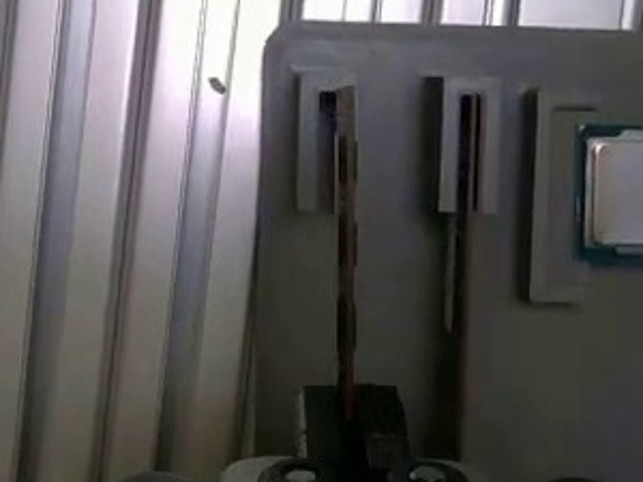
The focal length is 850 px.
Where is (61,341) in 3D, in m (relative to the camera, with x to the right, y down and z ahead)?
(-0.075, 0.029, 0.242)

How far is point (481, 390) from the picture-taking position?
0.247m

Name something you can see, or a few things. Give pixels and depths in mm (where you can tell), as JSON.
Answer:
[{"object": "gray holder", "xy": [551, 382], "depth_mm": 248}, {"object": "square processor chip", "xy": [641, 189], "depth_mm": 230}, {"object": "ram", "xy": [341, 277]}]

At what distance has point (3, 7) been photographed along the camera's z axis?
22.7 centimetres

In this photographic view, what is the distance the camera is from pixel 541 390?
248mm

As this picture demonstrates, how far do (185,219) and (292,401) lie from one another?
59 millimetres

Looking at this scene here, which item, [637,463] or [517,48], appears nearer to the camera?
[517,48]

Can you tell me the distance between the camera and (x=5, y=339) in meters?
0.241

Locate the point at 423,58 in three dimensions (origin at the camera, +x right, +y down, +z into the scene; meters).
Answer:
(0.028, -0.050, 0.230)

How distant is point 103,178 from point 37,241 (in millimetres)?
26

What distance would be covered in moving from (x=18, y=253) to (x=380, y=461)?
0.146 metres

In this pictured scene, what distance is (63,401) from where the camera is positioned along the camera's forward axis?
0.245m

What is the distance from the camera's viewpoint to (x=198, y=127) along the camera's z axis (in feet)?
0.774

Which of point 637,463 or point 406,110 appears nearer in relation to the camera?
point 406,110

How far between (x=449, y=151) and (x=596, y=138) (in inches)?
1.63

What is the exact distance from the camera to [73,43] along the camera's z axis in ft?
0.755

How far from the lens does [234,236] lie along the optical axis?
0.790 feet
